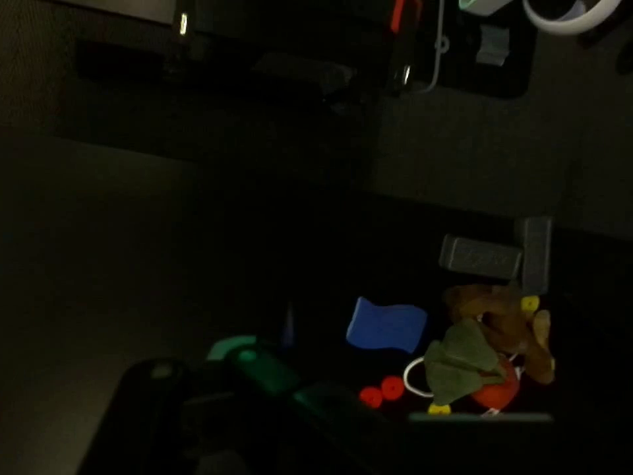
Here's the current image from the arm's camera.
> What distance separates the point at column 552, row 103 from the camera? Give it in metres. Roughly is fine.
1.57 m.
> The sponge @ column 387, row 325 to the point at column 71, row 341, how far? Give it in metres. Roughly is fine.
0.41 m.
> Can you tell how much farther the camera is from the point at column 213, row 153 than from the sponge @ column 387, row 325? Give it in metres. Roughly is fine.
0.66 m.
